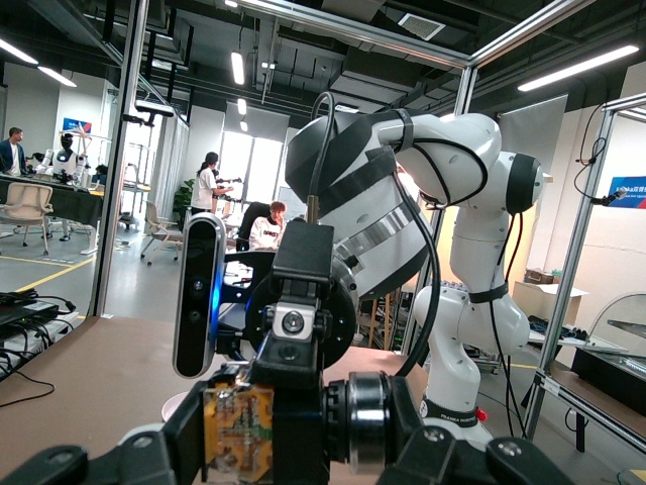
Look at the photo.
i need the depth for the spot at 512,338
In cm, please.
79.8cm
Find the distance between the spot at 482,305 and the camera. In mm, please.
800mm
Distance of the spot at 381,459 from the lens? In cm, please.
12.5cm
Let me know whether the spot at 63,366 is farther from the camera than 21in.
Yes
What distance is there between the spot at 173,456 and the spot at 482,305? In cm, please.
77.9cm
